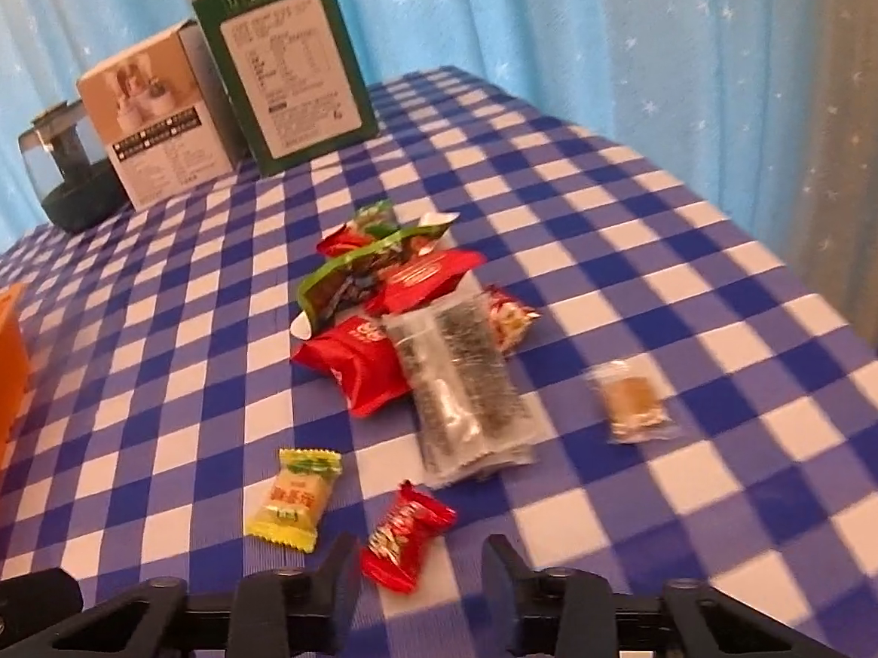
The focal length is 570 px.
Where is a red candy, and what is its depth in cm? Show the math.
Location: (393, 555)
Edges: (379, 584), (432, 496)
Apparent span = √((432 − 379)² + (584 − 496)²) = 103 px
Physical span ≈ 3.7 cm
Depth = focal length × physical span ÷ apparent span = 570 × 3.7 ÷ 103 = 20.5 cm
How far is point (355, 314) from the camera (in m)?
0.310
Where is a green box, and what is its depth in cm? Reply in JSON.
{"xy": [276, 32], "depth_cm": 41.9}
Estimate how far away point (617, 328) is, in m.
0.262
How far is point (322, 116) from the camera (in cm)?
48.8
